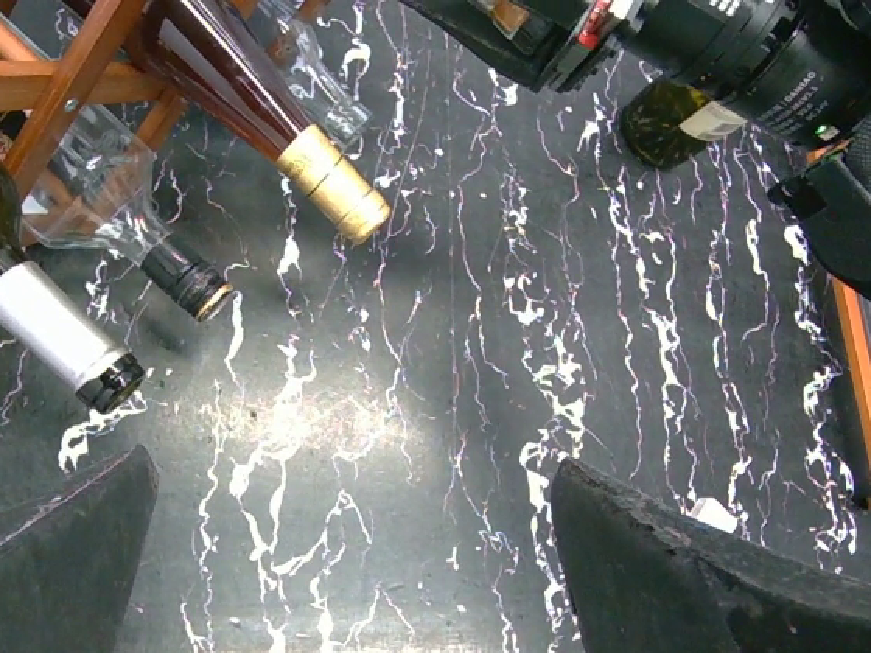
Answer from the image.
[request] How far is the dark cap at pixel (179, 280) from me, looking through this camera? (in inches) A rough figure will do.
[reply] 15 inches.
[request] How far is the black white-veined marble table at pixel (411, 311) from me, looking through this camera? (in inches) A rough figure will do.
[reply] 20 inches.
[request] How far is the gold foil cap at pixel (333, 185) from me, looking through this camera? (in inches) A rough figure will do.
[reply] 14 inches.
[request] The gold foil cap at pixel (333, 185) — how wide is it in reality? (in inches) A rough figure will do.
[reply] 1 inch.
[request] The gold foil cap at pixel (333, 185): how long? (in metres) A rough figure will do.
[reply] 0.06 metres.
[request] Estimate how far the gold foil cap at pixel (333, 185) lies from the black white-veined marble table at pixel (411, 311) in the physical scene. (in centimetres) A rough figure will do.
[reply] 17 centimetres.
